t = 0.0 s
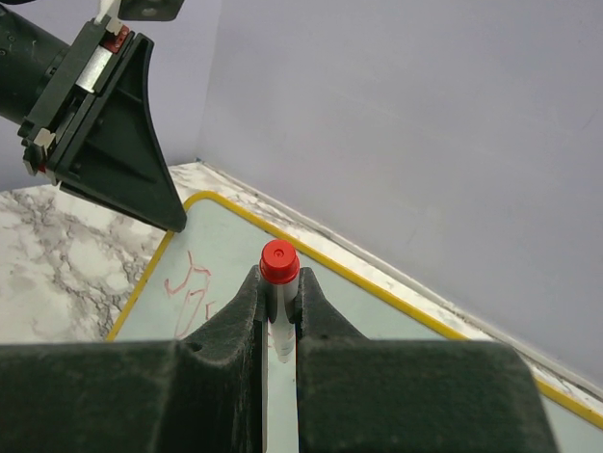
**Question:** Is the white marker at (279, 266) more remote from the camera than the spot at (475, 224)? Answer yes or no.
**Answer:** No

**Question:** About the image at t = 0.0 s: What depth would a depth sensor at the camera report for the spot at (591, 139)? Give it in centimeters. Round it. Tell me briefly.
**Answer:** About 49 centimetres.

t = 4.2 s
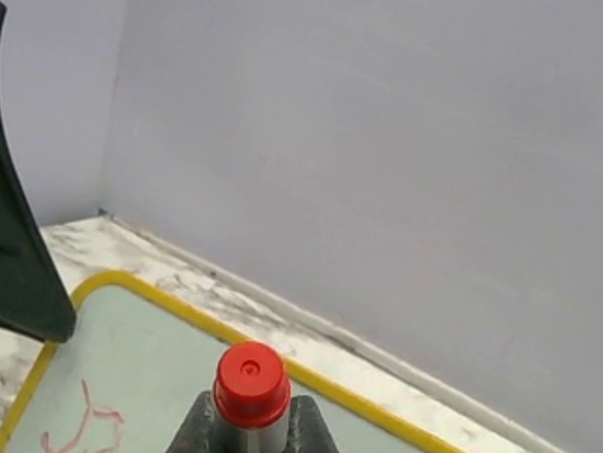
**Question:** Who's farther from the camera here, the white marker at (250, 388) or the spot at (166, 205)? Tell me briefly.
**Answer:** The spot at (166, 205) is the farther one.

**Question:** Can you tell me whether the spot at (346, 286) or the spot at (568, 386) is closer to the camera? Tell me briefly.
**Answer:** Closer: the spot at (568, 386)

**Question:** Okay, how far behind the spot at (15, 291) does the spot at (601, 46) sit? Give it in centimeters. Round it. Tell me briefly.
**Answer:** Around 33 centimetres deeper.

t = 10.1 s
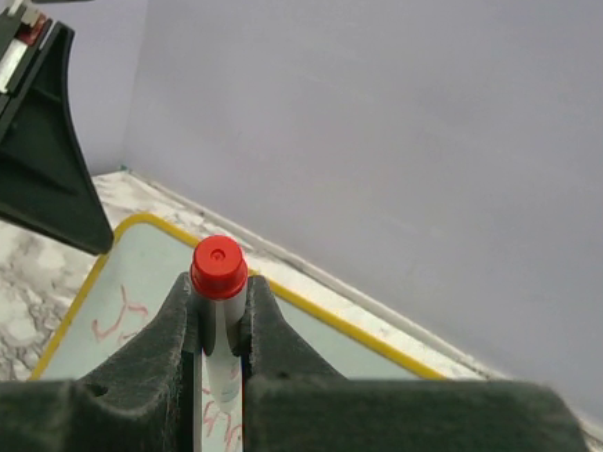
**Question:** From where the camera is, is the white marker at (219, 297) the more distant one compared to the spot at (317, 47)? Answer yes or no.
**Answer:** No

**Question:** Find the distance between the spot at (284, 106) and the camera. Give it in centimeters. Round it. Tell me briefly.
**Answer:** The camera is 74 centimetres from the spot at (284, 106).

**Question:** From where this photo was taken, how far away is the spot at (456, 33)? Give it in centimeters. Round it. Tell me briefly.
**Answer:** Approximately 62 centimetres.

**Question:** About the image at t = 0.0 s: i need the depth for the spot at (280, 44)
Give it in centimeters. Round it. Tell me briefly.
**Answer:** 69 centimetres from the camera.

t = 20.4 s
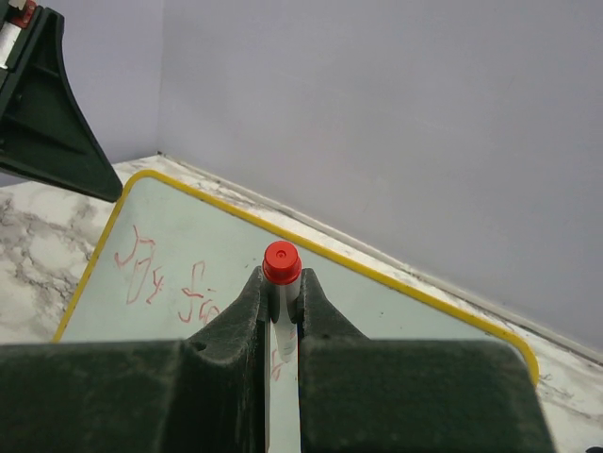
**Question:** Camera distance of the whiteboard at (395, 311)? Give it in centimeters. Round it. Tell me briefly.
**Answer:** Roughly 22 centimetres from the viewpoint.

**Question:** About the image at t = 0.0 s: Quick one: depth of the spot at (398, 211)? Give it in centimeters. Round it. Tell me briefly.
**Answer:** Maybe 65 centimetres.

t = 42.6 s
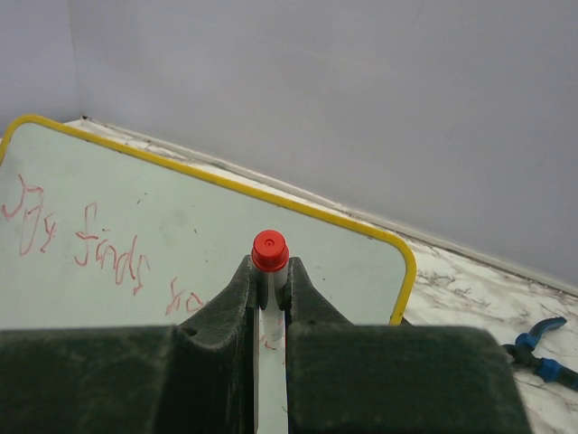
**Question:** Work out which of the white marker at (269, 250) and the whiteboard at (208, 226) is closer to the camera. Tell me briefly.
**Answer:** The white marker, it seems.

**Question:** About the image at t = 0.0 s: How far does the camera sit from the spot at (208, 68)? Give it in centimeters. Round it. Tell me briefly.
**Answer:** The depth is 79 centimetres.

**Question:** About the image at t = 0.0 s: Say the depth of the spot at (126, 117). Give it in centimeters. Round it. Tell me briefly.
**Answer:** The camera is 23 centimetres from the spot at (126, 117).

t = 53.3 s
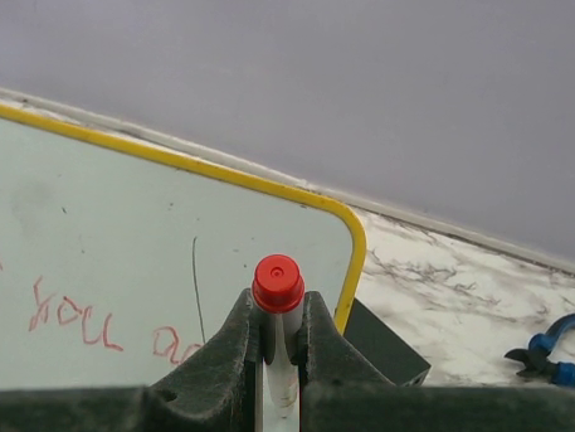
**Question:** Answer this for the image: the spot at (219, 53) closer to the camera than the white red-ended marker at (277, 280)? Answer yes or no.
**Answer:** No

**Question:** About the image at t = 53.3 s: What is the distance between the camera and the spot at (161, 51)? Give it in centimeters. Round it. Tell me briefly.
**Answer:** About 65 centimetres from the camera.

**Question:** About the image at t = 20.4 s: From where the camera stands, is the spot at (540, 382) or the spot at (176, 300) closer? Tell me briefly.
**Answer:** Should be the spot at (176, 300).

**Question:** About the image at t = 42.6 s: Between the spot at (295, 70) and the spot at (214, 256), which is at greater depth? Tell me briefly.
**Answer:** I think the spot at (295, 70).

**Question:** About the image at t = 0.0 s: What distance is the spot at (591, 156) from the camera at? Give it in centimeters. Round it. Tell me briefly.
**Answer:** The camera is 49 centimetres from the spot at (591, 156).

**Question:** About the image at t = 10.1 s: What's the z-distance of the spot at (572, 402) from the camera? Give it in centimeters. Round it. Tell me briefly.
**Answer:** I'd estimate 64 centimetres.

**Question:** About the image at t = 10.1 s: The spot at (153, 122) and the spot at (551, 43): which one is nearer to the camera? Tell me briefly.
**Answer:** The spot at (551, 43) is the nearer one.

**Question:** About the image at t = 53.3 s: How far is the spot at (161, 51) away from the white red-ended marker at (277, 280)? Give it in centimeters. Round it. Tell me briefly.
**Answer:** I get 62 centimetres.

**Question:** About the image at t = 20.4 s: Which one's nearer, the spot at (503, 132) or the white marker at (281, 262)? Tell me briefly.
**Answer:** The white marker at (281, 262), it seems.

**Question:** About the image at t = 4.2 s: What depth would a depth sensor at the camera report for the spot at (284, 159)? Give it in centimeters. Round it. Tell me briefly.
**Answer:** About 76 centimetres from the camera.

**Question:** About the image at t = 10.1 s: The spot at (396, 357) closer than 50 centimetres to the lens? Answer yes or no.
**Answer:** Yes

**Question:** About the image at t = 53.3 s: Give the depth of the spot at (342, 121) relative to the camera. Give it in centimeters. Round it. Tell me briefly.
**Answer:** Around 63 centimetres.

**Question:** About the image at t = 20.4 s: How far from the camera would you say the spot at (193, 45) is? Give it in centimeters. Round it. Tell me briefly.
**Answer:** 74 centimetres, roughly.

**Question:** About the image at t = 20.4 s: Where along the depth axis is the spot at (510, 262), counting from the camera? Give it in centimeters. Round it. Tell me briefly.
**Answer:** Its depth is about 59 centimetres.

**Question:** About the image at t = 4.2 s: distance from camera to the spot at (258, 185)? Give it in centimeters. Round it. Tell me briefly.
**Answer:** The camera is 78 centimetres from the spot at (258, 185).

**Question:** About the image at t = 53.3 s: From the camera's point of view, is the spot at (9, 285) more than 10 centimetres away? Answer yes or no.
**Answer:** Yes

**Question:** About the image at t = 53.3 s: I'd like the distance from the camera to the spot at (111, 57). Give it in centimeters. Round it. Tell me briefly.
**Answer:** About 68 centimetres from the camera.

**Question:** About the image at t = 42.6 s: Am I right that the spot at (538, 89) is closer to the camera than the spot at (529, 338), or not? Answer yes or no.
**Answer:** No

